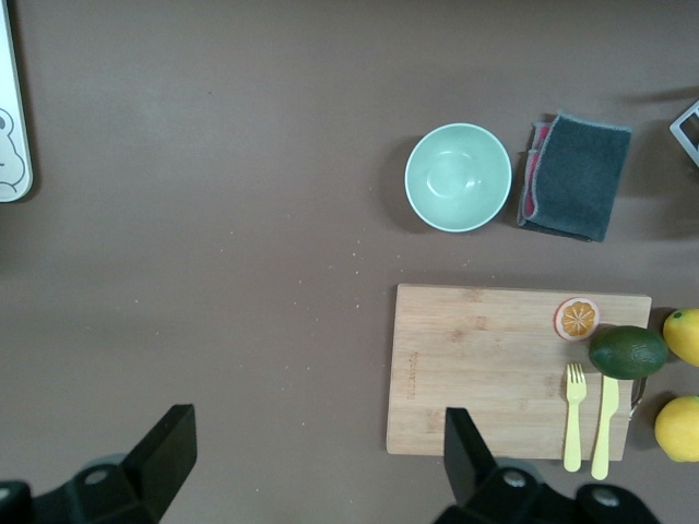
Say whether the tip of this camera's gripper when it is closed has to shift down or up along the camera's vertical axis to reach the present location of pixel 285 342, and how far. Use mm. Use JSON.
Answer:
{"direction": "down", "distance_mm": 44}

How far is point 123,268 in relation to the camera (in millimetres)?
543

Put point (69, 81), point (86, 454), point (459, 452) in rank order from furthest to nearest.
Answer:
point (86, 454), point (69, 81), point (459, 452)

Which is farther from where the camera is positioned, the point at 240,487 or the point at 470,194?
the point at 240,487

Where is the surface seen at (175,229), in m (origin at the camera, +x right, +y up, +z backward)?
(-0.224, 0.043, -0.534)

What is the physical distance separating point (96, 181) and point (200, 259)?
15.8 cm

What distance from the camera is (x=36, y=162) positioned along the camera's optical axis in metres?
0.518

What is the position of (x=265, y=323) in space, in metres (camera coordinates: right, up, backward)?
(-0.113, -0.079, -0.557)

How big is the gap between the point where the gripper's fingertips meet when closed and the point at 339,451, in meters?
0.473

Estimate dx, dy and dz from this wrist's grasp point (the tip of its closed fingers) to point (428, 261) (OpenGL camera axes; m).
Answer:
(0.109, 0.063, -0.379)

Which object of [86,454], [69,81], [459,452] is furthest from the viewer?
[86,454]

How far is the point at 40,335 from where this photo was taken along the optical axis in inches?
21.93

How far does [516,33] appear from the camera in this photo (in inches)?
19.47

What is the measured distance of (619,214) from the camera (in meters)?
0.533

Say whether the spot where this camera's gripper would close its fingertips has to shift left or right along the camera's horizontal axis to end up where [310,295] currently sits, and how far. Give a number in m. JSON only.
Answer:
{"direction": "left", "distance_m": 0.043}

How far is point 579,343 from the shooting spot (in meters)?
0.547

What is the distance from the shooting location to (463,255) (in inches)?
21.30

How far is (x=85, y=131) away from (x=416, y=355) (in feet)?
1.635

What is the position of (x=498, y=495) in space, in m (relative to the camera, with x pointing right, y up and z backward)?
(0.034, -0.054, -0.098)

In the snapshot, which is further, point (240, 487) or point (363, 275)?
point (240, 487)

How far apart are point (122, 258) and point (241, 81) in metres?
0.269

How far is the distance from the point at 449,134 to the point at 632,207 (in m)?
0.263

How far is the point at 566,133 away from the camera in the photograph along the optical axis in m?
0.500

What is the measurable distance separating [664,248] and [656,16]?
0.912ft

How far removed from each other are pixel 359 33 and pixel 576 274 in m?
0.404

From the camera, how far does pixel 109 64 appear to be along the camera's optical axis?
0.499m
